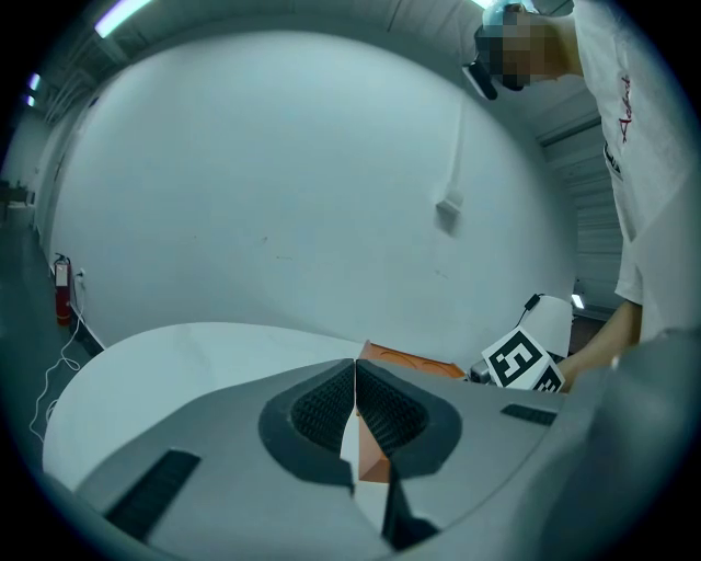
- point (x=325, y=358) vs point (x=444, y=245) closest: Point (x=325, y=358).
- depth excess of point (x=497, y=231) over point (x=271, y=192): 0.168 meters.
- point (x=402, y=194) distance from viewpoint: 0.505 meters.
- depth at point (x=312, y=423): 0.058 meters.
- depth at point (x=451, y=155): 0.528 meters.
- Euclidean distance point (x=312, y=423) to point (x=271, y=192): 0.544 meters.
